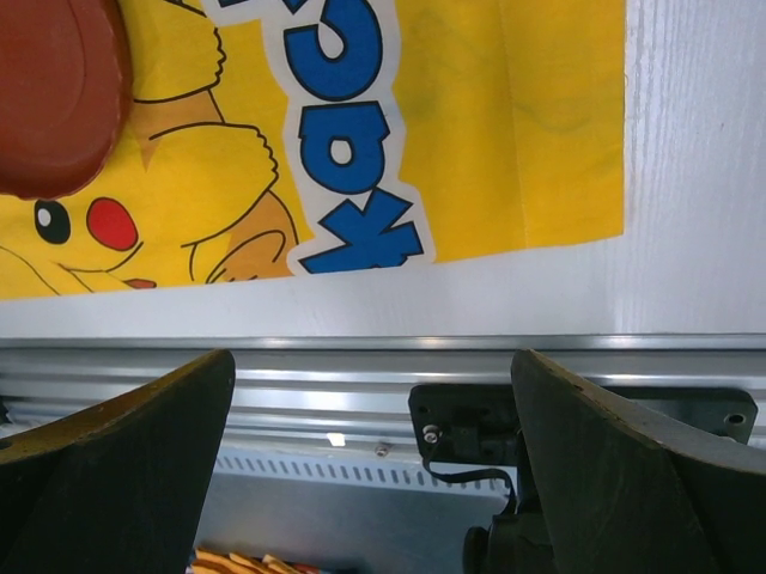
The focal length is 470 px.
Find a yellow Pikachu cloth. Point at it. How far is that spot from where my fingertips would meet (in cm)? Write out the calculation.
Where the fingertips would meet: pixel (370, 354), depth ≈ 14.9 cm
Yellow Pikachu cloth: pixel (306, 136), depth ≈ 22.8 cm
Ahead = object depth - fingertip depth = 22.8 - 14.9 = 7.9 cm
Right of the fingertips ≈ -3.3 cm
Down from the fingertips ≈ -9.5 cm
Total distance = √(ahead² + right² + down²) = √(7.9² + (-3.3)² + (-9.5)²) = 12.8 cm
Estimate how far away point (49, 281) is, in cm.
33.2
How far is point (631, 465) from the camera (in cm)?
8.0
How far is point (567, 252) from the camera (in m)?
0.238
